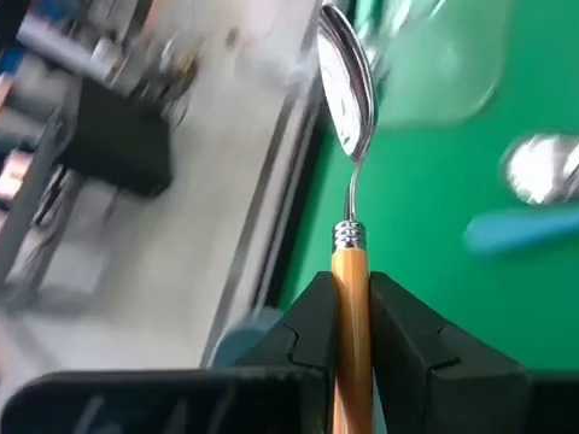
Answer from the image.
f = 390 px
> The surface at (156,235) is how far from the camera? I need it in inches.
Approximately 87.3in.
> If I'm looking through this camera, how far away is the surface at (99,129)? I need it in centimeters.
The depth is 211.8cm.
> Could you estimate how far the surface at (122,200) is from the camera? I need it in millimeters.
Maybe 2643mm.
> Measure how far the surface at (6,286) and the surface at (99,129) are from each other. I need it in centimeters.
Best guess: 105.7cm.
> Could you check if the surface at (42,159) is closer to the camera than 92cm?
No.
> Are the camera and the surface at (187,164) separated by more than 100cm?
Yes.
